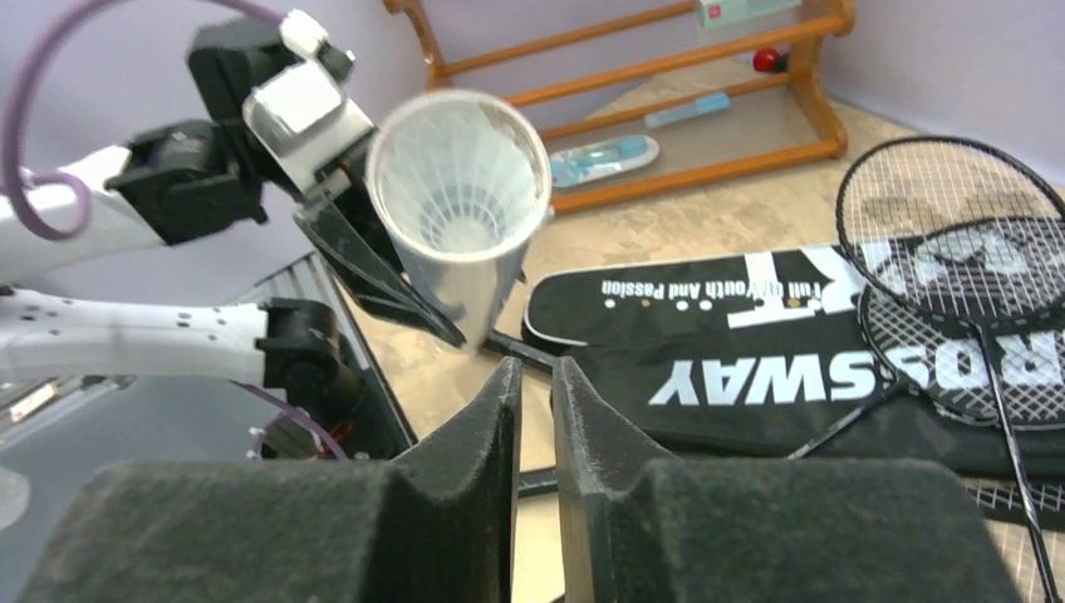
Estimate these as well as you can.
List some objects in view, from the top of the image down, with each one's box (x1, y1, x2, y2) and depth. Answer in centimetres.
- wooden rack: [382, 0, 855, 212], 67.8 cm
- red ball: [752, 48, 781, 73], 77.4 cm
- badminton racket: [836, 137, 1065, 602], 54.7 cm

